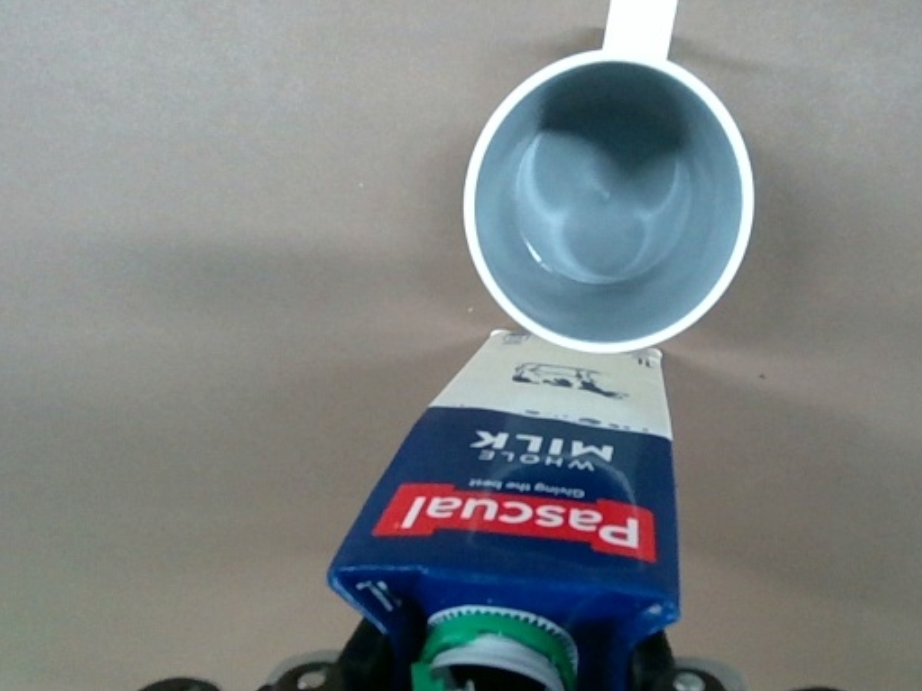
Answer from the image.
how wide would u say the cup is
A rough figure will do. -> 8cm
